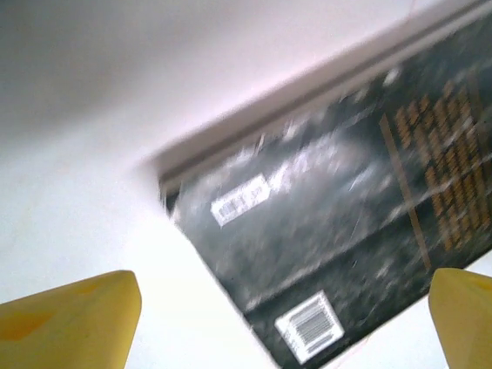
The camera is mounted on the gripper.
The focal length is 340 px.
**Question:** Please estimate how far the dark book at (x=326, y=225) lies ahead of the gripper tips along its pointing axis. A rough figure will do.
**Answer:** 3 inches

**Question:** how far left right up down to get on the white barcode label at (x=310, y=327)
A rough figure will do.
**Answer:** right 1 inch, then down 4 inches

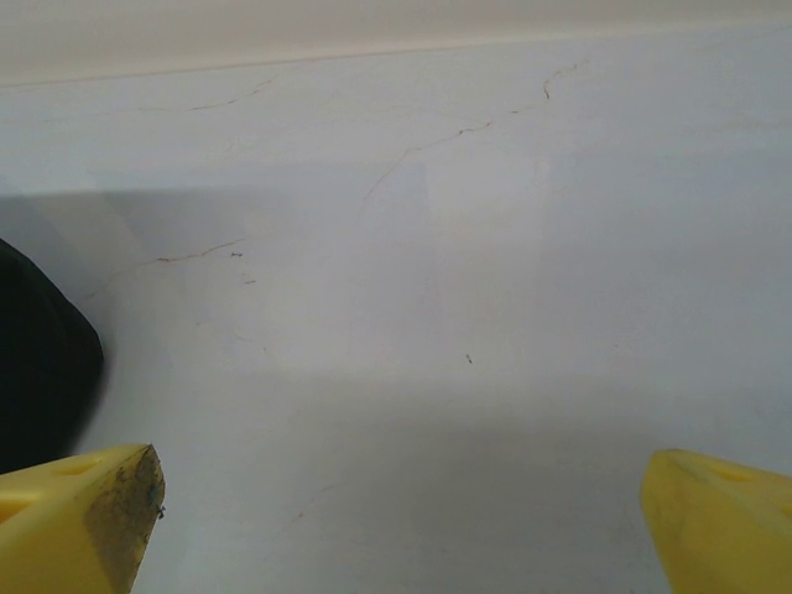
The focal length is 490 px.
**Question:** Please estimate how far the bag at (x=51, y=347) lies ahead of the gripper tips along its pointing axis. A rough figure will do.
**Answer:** 4 inches

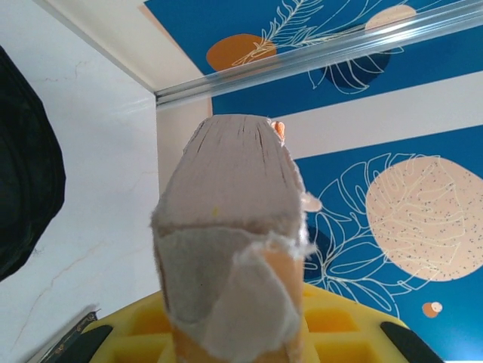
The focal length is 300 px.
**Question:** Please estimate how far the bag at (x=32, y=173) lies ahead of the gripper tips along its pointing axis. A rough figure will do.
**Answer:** 9 inches

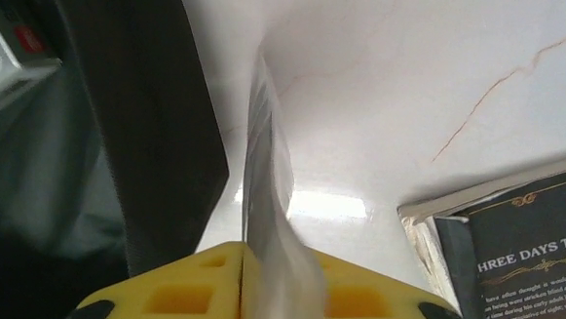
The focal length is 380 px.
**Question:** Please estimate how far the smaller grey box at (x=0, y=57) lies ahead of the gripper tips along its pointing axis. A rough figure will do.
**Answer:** 5 inches

